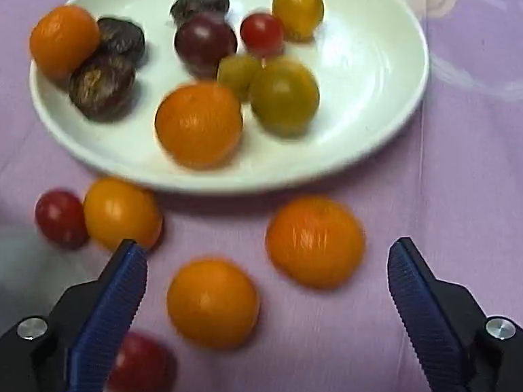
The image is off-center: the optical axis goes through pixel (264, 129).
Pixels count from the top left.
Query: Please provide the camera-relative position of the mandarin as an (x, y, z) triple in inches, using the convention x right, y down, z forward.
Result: (0.8, 1.7, 6.5)
